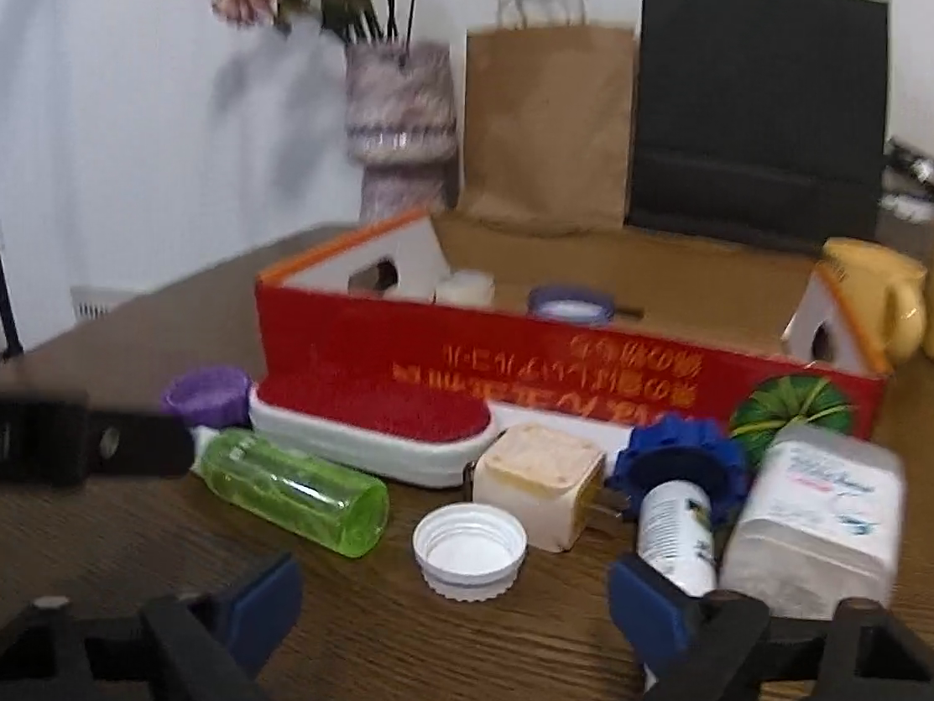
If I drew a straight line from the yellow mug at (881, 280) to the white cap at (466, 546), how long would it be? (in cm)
39.7
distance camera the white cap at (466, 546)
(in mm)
224
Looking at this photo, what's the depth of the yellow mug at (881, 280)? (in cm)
39.5
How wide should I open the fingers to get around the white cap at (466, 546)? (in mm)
40
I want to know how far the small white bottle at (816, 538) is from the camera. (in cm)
18.5
